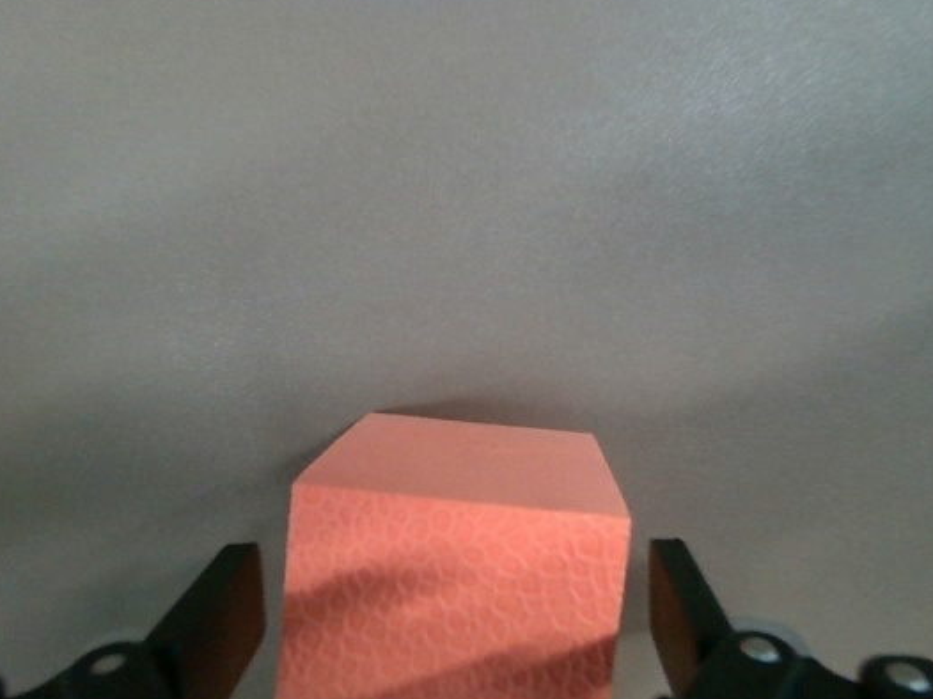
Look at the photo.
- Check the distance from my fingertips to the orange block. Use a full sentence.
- From the fingertips, the distance to the orange block comes to 1.9 inches.
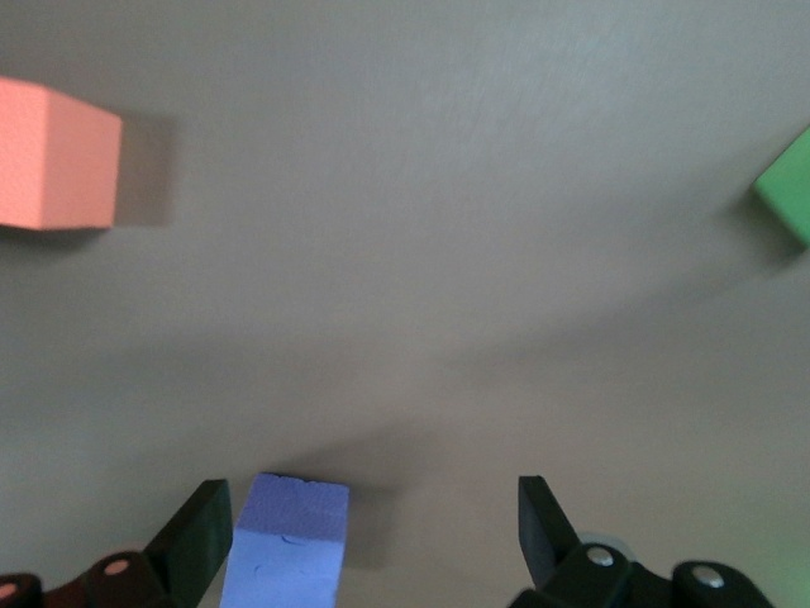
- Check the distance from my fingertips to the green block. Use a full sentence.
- From the fingertips, the distance to the green block comes to 11.2 inches.
